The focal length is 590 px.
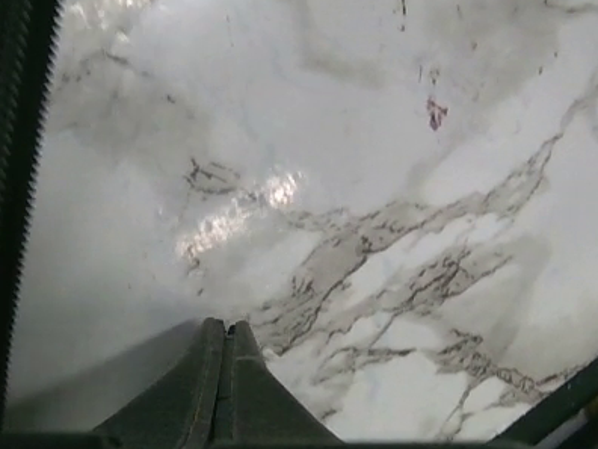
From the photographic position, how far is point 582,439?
22.3 cm

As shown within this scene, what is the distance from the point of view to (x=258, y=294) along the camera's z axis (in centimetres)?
15.6

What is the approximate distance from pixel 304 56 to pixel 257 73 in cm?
1.4

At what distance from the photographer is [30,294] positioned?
13.1 cm

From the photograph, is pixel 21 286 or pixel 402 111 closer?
pixel 21 286

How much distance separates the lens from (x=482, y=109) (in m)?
0.18

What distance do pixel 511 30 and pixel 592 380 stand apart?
12.7 cm

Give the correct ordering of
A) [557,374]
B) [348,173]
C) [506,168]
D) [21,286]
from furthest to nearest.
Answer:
[557,374]
[506,168]
[348,173]
[21,286]

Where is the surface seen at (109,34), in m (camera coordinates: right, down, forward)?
(-0.043, -0.043, 0.132)

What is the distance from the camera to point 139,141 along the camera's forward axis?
138 mm

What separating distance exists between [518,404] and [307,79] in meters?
0.13

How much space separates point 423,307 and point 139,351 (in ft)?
0.28

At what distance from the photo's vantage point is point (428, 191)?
0.575 ft

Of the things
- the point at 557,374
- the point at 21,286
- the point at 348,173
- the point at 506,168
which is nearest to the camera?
the point at 21,286

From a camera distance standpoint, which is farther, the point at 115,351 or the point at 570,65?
the point at 570,65

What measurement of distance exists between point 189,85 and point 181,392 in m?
0.08

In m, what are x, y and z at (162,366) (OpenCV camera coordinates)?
(-0.035, 0.036, 0.147)

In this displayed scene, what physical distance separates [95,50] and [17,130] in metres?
0.03

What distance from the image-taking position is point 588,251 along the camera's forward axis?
20.7 centimetres

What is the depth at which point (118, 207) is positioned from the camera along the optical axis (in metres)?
0.14

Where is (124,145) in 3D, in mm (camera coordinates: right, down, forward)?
(-41, -18, 137)

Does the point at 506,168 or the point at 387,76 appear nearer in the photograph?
the point at 387,76

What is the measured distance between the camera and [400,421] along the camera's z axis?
0.599ft
